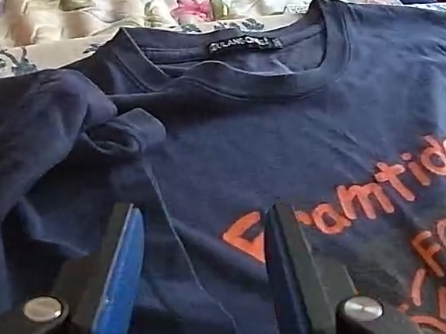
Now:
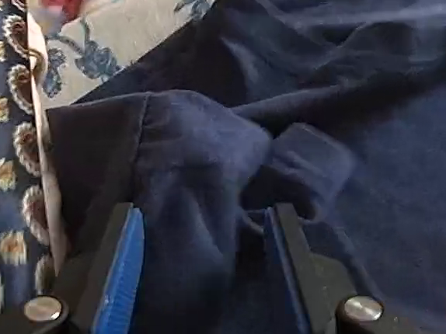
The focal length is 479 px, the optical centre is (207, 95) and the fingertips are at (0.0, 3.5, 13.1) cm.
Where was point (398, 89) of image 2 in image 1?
[212, 107]
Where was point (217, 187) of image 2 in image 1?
[72, 105]
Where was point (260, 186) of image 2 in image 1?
[105, 128]
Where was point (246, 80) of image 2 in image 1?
[114, 85]
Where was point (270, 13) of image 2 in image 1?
[141, 56]
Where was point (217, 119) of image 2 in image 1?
[86, 83]
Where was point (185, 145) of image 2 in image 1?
[61, 85]
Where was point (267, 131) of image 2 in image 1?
[116, 107]
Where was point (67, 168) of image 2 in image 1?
out of view
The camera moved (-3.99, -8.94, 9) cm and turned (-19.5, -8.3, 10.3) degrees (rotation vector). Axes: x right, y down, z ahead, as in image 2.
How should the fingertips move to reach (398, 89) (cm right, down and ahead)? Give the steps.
In image 1: (212, 107)
Lens distortion: significant, but it mostly cancels in the depth
Without the rotation = (212, 107) rotated by (19.5, 8.3, -10.3) degrees = (271, -69)
Disparity in y = -69 - 89 = -158 px
Pixels from centre = -69 - 95 = -164 px
Depth = (focal length * move down - pixels from centre * move ahead) / disparity = (479 * (-8.94) - (-164) * 9) / (-158) = (-4282.26 - (-1476)) / (-158) = -2806.26 / (-158) = 17.8 cm
Right of the camera: about 7.5 cm
Down from the camera: about -0.2 cm
From the fingertips = (right, down, depth) - fingertips = (7.5, -0.2, 17.8) - (0.0, 3.5, 13.1) = (7.5, -3.7, 4.7) cm
Would the fingertips close on that exact spot? no
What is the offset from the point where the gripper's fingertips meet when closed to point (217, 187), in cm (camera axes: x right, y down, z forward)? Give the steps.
In image 1: (72, 105)
Lens distortion: small
Without the rotation = (72, 105) rotated by (19.5, 8.3, -10.3) degrees = (130, -42)
Disparity in y = -42 - 187 = -229 px
Pixels from centre = -42 - 95 = -137 px
Depth = (focal length * move down - pixels from centre * move ahead) / disparity = (479 * (-8.94) - (-137) * 9) / (-229) = (-4282.26 - (-1233)) / (-229) = -3049.26 / (-229) = 13.3 cm
Right of the camera = (x - centre x) * depth / focal length = (217 - 207) * 13.3 / 479 = 0.3 cm
Down from the camera = (y - centre y) * depth / focal length = (187 - 95) * 13.3 / 479 = 2.6 cm
From the fingertips = (right, down, depth) - fingertips = (0.3, 2.6, 13.3) - (0.0, 3.5, 13.1) = (0.3, -0.9, 0.2) cm
Would the fingertips close on that exact spot? yes
